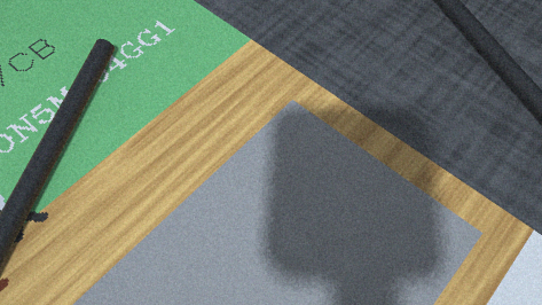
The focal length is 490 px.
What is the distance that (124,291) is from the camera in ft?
0.375

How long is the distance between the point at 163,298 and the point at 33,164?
1.86 inches

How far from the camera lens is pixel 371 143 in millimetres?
134

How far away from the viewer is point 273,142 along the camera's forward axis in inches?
5.29

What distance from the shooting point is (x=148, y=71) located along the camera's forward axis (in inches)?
5.80

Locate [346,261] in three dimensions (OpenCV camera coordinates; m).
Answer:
(0.018, 0.026, 0.117)

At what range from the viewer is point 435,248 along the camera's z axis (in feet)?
0.389

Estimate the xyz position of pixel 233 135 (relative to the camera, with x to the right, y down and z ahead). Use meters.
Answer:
(-0.010, -0.005, 0.136)

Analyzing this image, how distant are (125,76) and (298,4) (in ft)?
0.197

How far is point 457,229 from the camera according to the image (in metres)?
0.121

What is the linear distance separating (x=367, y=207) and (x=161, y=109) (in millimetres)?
63

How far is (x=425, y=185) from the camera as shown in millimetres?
127

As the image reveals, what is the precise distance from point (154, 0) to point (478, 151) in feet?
0.363

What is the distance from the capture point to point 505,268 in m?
0.116

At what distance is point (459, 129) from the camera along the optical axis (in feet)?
0.448

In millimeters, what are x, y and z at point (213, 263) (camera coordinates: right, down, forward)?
(-13, 26, 118)
